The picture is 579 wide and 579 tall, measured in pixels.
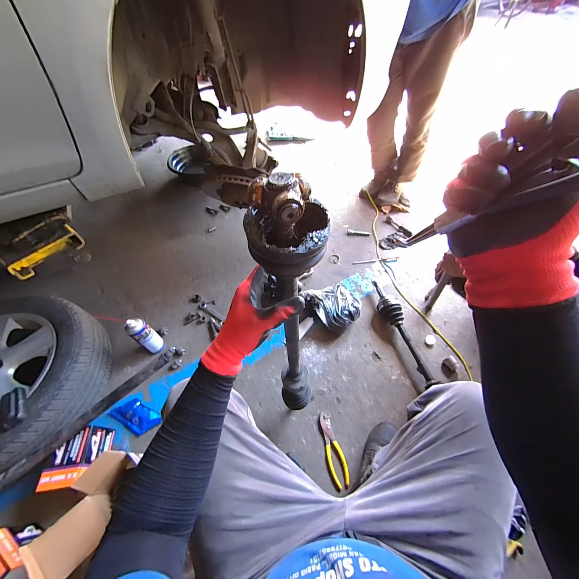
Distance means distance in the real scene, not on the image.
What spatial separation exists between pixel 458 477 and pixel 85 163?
94.4cm

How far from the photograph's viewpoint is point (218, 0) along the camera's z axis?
63.2 cm

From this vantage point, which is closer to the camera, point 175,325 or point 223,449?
point 223,449

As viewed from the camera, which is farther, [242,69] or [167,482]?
[242,69]

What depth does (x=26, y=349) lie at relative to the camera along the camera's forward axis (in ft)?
2.698

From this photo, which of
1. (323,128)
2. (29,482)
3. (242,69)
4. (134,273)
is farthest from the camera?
(323,128)

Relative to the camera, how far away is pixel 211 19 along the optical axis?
2.097 ft

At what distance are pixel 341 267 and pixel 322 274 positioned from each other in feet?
0.341

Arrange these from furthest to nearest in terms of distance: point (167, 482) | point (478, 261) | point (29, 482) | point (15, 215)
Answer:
1. point (29, 482)
2. point (15, 215)
3. point (167, 482)
4. point (478, 261)

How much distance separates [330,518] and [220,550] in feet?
0.573

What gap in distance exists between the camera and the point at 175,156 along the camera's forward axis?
5.253ft

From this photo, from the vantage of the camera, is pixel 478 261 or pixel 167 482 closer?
pixel 478 261

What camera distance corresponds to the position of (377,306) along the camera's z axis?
103.6 centimetres

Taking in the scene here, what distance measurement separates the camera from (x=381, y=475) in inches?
18.27

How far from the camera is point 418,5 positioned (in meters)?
0.809

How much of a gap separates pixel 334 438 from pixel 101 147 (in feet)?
3.252

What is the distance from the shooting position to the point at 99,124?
1.687 ft

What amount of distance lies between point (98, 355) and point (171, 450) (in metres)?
0.749

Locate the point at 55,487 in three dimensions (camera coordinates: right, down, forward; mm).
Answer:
(-623, 526, 657)

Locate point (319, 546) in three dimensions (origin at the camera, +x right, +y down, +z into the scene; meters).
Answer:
(0.042, 0.357, 0.343)

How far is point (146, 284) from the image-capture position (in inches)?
45.29

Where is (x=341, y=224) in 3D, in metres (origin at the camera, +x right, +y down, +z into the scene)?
(0.295, -0.366, 1.391)

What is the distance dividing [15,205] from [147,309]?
1.859 feet
